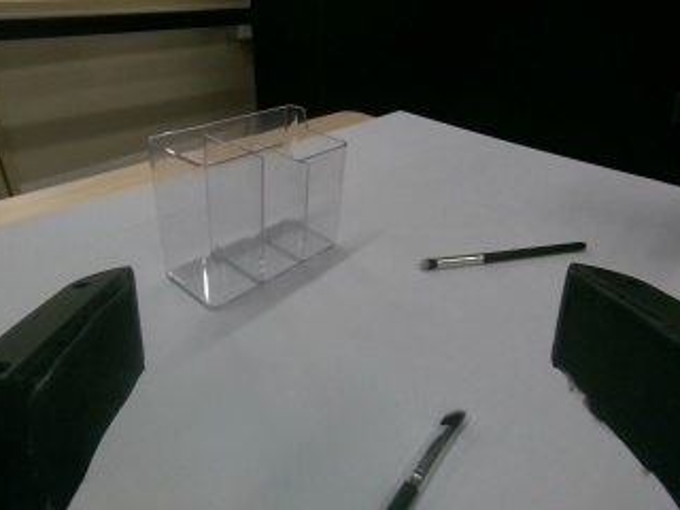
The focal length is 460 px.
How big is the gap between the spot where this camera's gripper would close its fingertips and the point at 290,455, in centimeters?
13.5

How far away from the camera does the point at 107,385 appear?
72 mm

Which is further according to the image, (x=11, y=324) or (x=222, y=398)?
(x=11, y=324)

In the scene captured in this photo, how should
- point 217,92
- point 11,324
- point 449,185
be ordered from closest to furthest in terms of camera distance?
point 11,324, point 449,185, point 217,92

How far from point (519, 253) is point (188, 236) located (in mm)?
258

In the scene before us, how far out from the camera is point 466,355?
0.929 ft

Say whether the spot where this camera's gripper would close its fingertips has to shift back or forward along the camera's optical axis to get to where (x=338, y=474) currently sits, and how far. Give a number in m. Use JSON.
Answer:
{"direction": "forward", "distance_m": 0.095}

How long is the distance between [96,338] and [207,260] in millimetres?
209

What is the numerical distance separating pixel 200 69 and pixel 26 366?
1.81 meters

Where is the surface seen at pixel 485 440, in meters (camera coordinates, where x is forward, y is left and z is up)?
(0.234, -0.071, -0.092)

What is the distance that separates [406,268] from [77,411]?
306 millimetres

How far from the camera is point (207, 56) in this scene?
5.441 ft

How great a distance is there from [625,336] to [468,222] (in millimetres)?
362

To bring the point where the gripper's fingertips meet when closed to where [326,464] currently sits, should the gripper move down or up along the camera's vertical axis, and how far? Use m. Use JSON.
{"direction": "down", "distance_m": 0.089}

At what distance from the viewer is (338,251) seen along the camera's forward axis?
36.9 cm

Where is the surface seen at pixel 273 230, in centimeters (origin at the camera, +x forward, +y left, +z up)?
(30.3, 4.5, 1.6)

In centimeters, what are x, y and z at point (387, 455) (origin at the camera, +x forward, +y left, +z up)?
(22.0, -2.2, -9.5)

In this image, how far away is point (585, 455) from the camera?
23.3cm

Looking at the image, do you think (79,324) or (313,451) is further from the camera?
(313,451)

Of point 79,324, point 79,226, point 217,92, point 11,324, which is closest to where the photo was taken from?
point 79,324

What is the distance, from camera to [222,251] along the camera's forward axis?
275mm

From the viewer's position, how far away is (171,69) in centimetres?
156.5

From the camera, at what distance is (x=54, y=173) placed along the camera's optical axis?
1381mm

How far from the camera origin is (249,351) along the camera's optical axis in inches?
10.54

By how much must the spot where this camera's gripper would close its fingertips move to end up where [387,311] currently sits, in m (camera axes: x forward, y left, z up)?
(0.198, -0.031, -0.030)

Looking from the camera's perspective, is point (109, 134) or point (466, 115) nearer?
point (466, 115)

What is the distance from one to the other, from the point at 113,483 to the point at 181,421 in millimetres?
40
